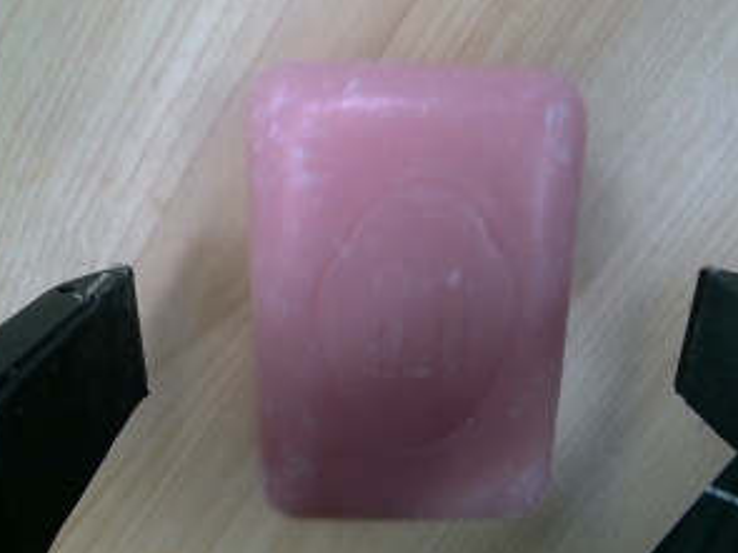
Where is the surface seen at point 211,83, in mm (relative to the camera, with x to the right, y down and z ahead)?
(-30, -37, 102)

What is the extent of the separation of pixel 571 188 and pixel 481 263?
0.02m

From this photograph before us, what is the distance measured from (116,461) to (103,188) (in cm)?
6.1

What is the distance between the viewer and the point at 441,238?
81 millimetres

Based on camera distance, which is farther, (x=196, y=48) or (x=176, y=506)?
(x=176, y=506)

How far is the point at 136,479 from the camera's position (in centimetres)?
12.1

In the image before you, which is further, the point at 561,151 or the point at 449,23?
the point at 449,23

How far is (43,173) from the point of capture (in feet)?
0.34

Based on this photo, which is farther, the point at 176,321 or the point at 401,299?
the point at 176,321

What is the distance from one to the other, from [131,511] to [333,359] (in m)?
0.07

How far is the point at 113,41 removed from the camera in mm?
99

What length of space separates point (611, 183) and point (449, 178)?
0.160ft

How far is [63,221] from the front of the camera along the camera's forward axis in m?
0.11

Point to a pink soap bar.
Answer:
(416, 289)

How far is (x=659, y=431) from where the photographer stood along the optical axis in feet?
0.41

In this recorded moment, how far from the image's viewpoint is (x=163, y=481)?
0.12 m

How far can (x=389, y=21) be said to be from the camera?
101mm

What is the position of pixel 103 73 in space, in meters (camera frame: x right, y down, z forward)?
(-0.050, -0.038, 0.101)
